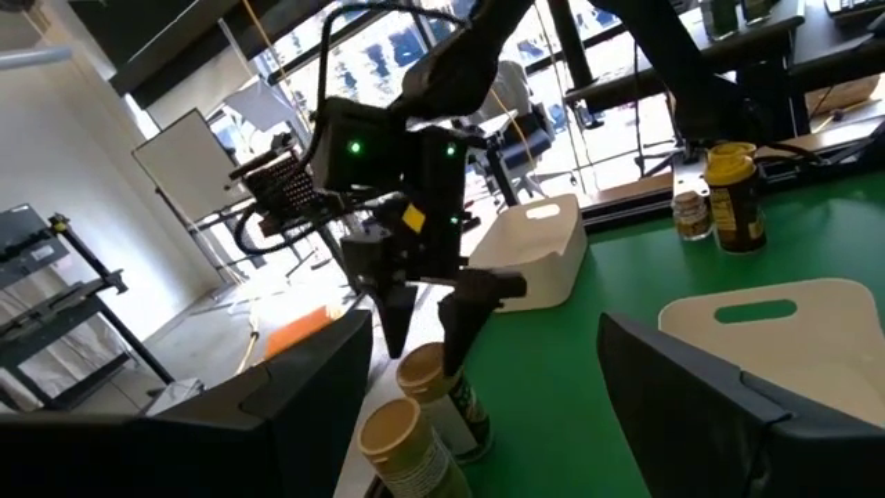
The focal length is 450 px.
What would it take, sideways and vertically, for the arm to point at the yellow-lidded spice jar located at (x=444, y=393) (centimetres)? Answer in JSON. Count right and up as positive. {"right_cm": -1.3, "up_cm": -20.5}
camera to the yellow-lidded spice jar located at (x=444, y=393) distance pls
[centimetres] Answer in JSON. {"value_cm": 41.0}
